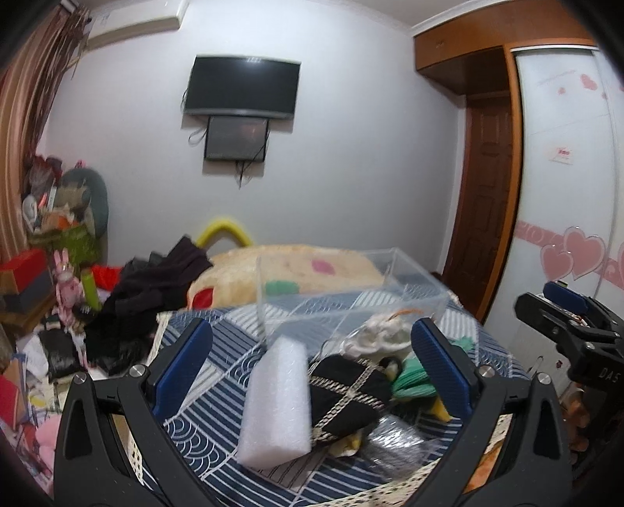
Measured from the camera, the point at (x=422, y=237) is 7.0 ft away.
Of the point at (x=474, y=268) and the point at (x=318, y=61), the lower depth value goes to the point at (x=318, y=61).
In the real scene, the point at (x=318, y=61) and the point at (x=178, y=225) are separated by 5.0 ft, point to point.
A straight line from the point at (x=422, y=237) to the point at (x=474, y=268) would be 2.0 ft long.
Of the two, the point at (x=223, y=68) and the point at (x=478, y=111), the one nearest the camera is the point at (x=223, y=68).
